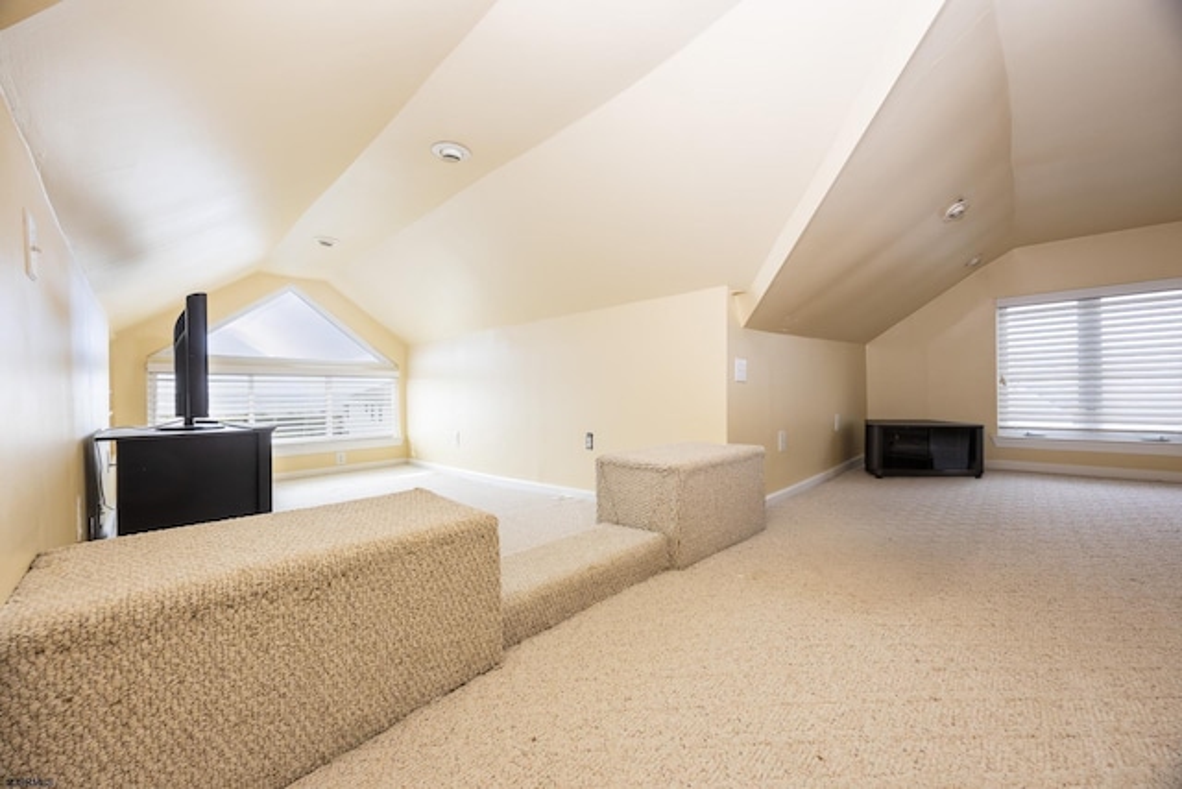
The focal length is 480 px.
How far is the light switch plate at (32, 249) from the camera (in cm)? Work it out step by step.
Edge pixels: (31, 212), (33, 281)
Physical size ≈ 15.0 cm
Size in pixels = √((33 - 31)² + (281 - 212)²) = 69 px
Depth = focal length × physical size / size in pixels = 480 × 15.0 / 69 = 104.3 cm
